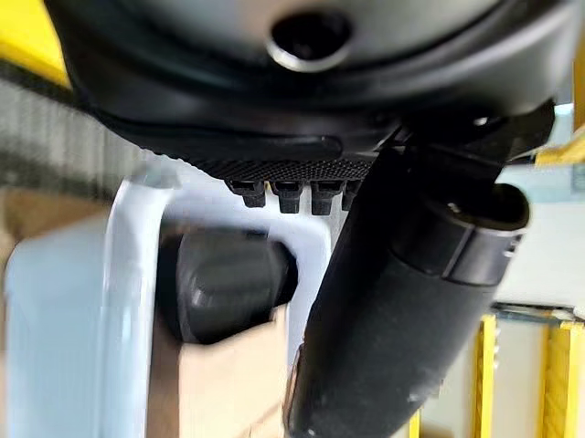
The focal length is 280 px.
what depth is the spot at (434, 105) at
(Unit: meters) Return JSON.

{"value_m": 0.05}

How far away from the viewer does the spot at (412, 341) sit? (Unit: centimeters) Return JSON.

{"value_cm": 7}

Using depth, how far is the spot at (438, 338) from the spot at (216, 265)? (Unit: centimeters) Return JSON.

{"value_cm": 31}

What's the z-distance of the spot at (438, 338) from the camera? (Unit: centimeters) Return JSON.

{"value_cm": 7}

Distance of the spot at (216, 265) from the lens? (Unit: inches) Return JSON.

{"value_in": 14}

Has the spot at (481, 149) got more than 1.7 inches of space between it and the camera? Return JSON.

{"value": true}

